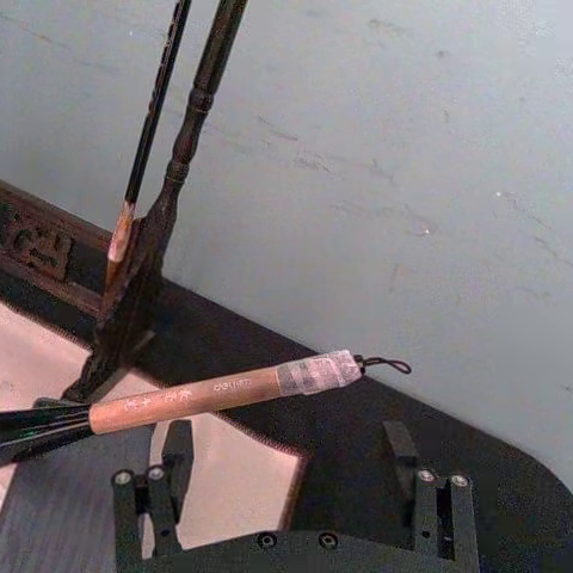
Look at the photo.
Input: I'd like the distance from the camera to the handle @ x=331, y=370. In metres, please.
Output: 0.188m.
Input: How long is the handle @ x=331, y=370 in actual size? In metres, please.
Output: 0.114m.
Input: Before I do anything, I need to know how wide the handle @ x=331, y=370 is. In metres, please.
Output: 0.013m.
